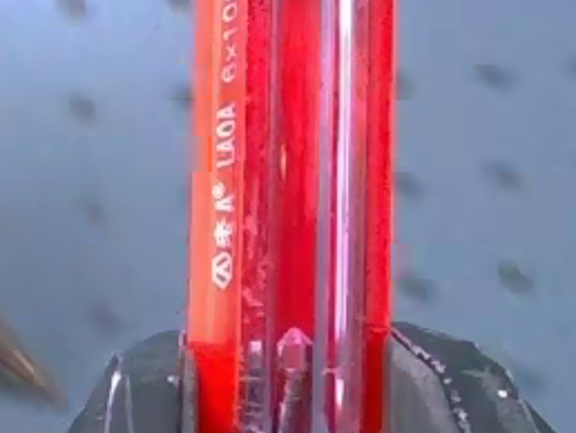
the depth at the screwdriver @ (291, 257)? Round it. 10 centimetres
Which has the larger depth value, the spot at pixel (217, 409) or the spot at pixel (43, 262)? the spot at pixel (43, 262)
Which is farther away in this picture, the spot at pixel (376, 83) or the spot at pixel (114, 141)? the spot at pixel (114, 141)
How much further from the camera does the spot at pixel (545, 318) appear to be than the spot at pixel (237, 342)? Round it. 10 centimetres
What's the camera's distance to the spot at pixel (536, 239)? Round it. 20 centimetres
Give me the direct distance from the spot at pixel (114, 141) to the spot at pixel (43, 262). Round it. 3 centimetres
